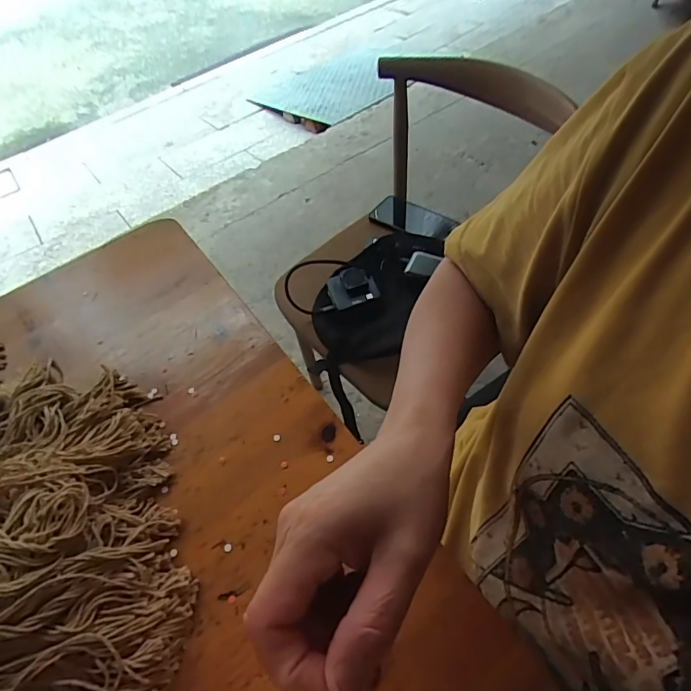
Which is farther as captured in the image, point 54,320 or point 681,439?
point 54,320

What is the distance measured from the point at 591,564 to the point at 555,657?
0.08 metres

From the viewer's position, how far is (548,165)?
0.930ft

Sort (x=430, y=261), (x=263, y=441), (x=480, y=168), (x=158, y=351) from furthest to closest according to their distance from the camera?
(x=480, y=168) > (x=430, y=261) > (x=158, y=351) > (x=263, y=441)

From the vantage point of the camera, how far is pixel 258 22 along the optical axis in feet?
7.38

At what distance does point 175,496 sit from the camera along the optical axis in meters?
0.35

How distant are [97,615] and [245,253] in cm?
124.5

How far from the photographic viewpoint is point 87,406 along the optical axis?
0.37 meters

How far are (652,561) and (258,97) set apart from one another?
232.9cm

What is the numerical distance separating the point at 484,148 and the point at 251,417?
1.57m

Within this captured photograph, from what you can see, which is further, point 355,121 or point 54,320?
point 355,121

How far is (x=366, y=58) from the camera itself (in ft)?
7.37

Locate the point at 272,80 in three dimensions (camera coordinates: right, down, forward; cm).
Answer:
(-33.0, -120.2, 212.8)

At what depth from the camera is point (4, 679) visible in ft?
0.87

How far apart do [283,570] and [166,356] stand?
0.949 ft

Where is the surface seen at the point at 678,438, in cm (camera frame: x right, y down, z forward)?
(14.6, 4.1, 20.5)

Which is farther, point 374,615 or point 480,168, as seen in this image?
point 480,168

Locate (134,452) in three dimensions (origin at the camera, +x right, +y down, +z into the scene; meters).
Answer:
(-0.161, 0.082, 0.358)

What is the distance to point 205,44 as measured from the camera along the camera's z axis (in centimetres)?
243.0

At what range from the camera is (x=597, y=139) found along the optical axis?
23.7 cm

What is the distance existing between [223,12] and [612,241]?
8.950ft

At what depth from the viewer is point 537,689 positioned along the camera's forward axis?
0.28m

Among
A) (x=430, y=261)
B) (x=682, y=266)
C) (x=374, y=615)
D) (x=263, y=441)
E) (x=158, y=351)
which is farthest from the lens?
(x=430, y=261)
